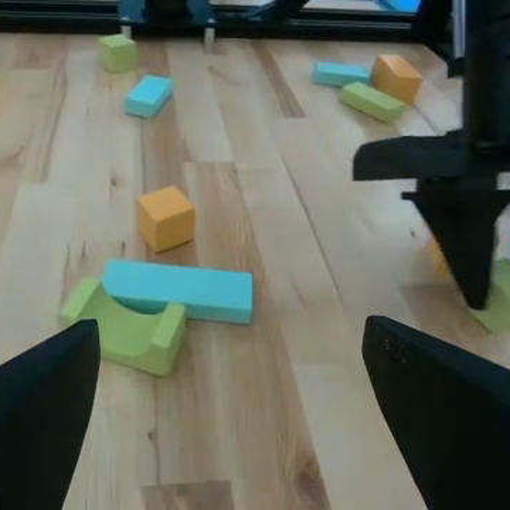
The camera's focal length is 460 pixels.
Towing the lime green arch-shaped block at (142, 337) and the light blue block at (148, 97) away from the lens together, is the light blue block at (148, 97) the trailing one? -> no
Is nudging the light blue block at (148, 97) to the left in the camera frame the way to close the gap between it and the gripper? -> no
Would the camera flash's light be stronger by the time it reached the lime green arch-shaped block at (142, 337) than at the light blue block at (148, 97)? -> yes
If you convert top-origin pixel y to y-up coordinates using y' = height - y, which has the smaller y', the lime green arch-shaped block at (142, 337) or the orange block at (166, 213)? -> the lime green arch-shaped block
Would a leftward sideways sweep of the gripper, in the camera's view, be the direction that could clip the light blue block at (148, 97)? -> yes
